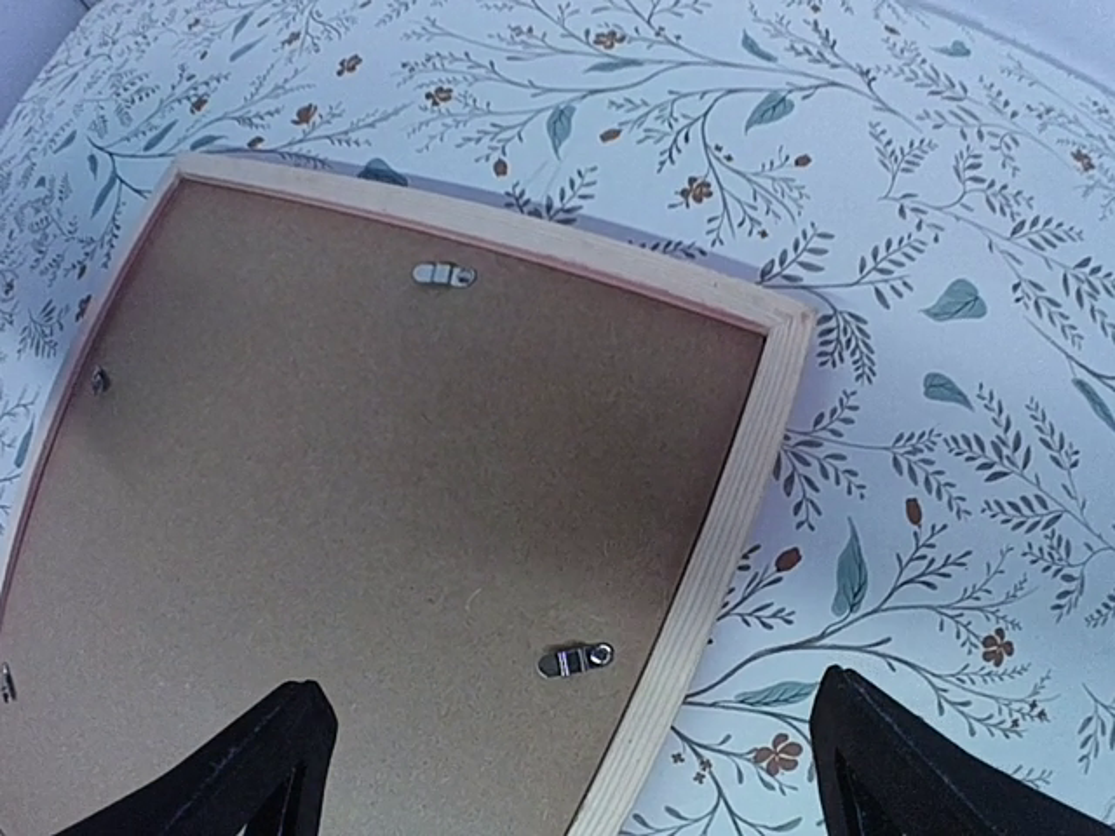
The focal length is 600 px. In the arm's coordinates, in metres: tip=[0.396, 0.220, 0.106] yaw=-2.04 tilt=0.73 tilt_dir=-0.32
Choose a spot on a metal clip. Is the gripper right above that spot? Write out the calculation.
Metal clip: pixel (582, 657)
Where the gripper would land: (605, 657)
Gap right in the image ≈ -0.007 m
Gap up in the image ≈ 0.001 m
Image right, in the arm's axes = (cos(yaw), sin(yaw)) = (cos(-2.04), sin(-2.04)) = (-0.452, -0.892)
Image up, in the arm's axes = (-sin(yaw), cos(yaw)) = (0.892, -0.452)
Move = gap right × image right + gap up × image up = -0.007 × (-0.452, -0.892) + 0.001 × (0.892, -0.452) = (0.004, 0.006) m
Target = tip + move = (0.396, 0.220) + (0.004, 0.006) = (0.400, 0.226) m
Length of the move = √(0.004² + 0.006²) = 0.007 m
Lined up (within 0.02 m)? 0.007 < 0.02, so yes
